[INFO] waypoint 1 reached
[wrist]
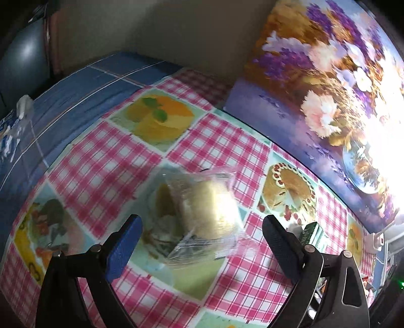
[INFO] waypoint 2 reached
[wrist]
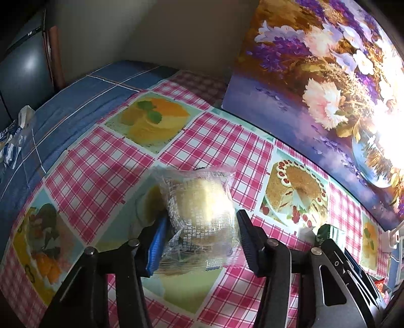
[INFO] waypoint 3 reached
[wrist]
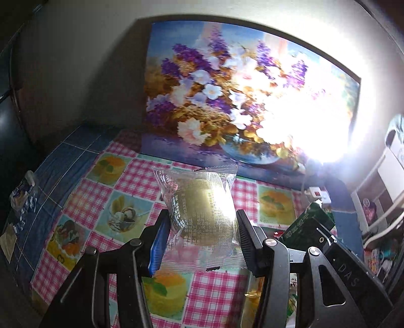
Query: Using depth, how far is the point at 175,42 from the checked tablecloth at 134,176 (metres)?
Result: ~0.370 m
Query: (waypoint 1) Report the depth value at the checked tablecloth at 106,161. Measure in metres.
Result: ~0.168 m
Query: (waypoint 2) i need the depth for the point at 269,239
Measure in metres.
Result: ~0.076 m
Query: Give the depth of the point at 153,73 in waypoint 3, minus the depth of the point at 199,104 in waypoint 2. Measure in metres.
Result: 0.075 m
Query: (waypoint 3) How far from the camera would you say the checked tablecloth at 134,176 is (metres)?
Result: ~0.395 m
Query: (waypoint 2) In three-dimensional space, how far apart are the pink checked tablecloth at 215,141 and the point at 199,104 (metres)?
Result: ~0.092 m
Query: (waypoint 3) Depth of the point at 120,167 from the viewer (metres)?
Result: ~0.411 m
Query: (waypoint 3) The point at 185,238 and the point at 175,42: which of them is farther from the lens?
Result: the point at 175,42
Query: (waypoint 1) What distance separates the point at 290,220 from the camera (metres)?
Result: ~0.184 m
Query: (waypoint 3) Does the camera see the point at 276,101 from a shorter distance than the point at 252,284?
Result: no
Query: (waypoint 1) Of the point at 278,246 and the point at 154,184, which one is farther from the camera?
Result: the point at 154,184
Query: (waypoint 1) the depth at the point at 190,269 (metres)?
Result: ~0.133 m
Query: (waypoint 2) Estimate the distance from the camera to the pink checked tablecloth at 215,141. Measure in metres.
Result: ~0.205 m
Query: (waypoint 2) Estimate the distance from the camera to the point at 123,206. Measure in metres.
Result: ~0.141 m
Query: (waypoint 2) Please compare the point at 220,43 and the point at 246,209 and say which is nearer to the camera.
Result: the point at 246,209
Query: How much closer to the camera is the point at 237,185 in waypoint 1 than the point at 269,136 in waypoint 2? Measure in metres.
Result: 0.039 m
